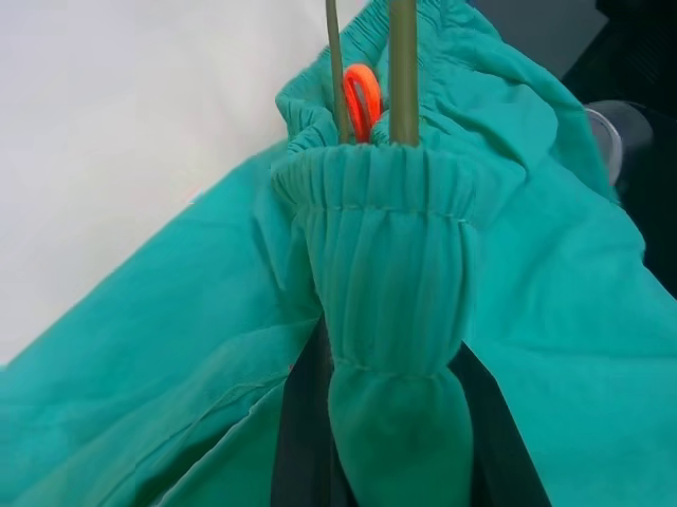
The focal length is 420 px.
Query: Ranking the surface at x=305, y=382 and the surface at x=602, y=305 by distance from the camera, which comes out farther?
Result: surface at x=602, y=305
Query: Let me check the distance from the surface at x=602, y=305 to the surface at x=305, y=382. Report lengths in centimetres. Leave out the unit.
Result: 10
Query: If you stretched a string from the surface at x=528, y=82 straight to the surface at x=597, y=231, how long would it be? Report lengths in centimetres. Leave out the unit.
Result: 6
